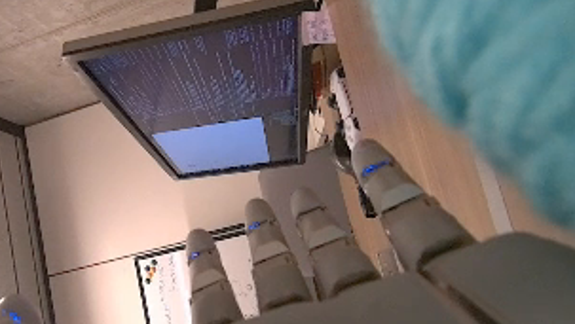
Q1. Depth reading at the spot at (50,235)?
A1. The camera is 7.2 feet from the spot at (50,235).

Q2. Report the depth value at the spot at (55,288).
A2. It's 7.1 feet away.

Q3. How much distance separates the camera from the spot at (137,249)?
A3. Estimated at 7.2 feet.

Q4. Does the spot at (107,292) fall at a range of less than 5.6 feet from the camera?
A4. no

